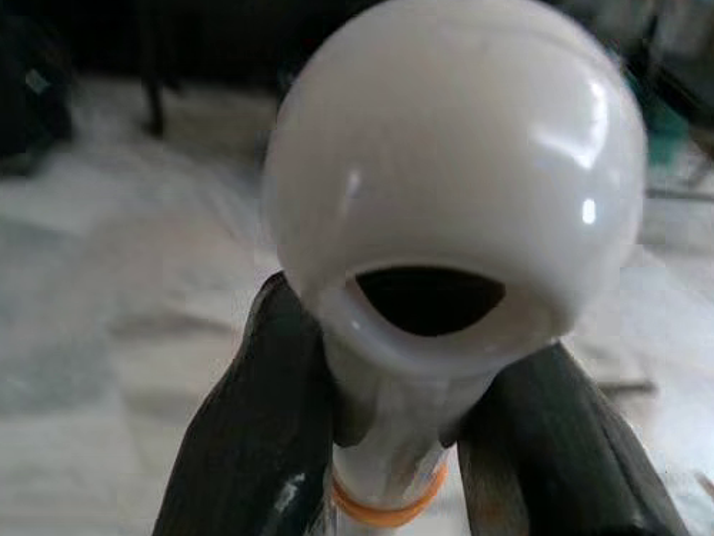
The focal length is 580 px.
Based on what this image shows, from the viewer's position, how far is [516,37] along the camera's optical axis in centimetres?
5.7

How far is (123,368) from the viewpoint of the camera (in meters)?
0.953

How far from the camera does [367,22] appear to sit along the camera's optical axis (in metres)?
0.062

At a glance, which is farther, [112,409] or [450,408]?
[112,409]

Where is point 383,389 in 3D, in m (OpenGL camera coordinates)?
(0.003, -0.014, -0.066)

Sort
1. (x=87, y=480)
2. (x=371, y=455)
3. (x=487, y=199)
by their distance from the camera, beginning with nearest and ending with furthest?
(x=487, y=199)
(x=371, y=455)
(x=87, y=480)

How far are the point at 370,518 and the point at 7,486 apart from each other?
0.903 meters

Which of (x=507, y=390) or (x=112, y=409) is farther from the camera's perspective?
(x=112, y=409)

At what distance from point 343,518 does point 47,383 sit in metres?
0.951

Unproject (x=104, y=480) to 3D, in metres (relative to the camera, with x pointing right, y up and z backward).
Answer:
(-0.364, -0.307, -0.829)

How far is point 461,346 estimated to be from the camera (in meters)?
0.061

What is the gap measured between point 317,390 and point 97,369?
0.983 metres

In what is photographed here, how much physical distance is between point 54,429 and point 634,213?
971 mm

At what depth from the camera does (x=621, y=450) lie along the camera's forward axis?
2.53 inches

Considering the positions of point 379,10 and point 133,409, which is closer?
point 379,10

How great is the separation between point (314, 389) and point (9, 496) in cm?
93.3

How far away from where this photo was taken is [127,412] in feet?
2.947

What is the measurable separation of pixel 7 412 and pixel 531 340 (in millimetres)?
1005

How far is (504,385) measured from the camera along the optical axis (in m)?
0.072

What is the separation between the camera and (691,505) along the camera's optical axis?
880mm

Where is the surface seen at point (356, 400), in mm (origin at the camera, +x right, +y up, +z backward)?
(0, -16, -71)

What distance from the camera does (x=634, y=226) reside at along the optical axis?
6.3 cm

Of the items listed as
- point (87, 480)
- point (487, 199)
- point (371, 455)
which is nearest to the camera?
point (487, 199)
